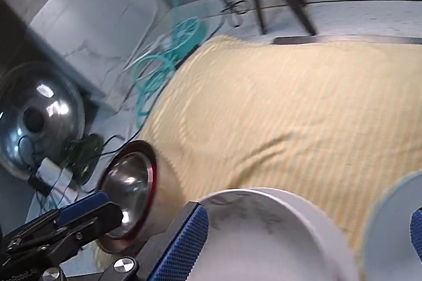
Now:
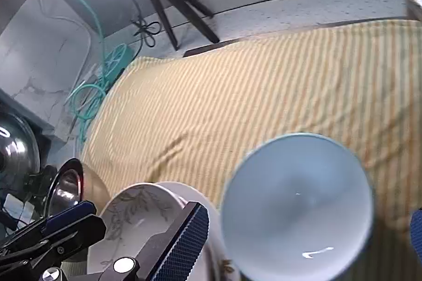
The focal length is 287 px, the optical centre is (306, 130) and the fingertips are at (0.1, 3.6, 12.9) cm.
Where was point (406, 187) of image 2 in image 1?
out of view
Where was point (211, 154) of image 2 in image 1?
[323, 163]
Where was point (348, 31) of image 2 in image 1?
out of view
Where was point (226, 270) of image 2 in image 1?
out of view
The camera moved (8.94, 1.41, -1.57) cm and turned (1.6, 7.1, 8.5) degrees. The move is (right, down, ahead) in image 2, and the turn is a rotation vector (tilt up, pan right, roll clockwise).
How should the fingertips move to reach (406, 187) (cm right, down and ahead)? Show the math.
Same point in image 1: out of view, so can't triangulate
Depth: about 21.5 cm
Right of the camera: about 8.0 cm
Down from the camera: about 4.5 cm
From the fingertips = (right, down, depth) - fingertips = (8.0, 4.5, 21.5) - (0.1, 3.6, 12.9) = (7.9, 0.9, 8.6) cm
Between the fingers? no
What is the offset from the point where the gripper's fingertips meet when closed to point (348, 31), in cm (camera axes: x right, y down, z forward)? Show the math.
Same point in image 1: out of view, so can't triangulate
Depth: about 31.7 cm
Right of the camera: about 4.9 cm
Down from the camera: about -11.5 cm
From the fingertips = (right, down, depth) - fingertips = (4.9, -11.5, 31.7) - (0.1, 3.6, 12.9) = (4.8, -15.1, 18.8) cm
Between the fingers? no
